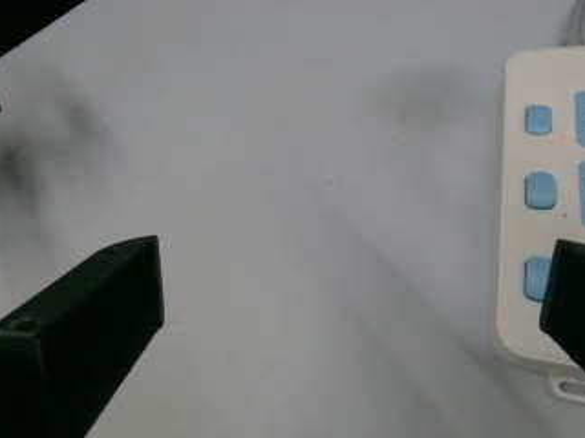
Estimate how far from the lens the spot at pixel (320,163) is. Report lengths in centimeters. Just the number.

25.3

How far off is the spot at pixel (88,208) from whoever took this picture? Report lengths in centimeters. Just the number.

30.4

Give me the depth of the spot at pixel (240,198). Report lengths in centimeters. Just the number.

26.1

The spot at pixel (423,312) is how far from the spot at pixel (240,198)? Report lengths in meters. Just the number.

0.134

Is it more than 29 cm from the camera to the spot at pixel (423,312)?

no

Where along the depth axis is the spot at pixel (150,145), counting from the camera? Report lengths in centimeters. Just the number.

31.4

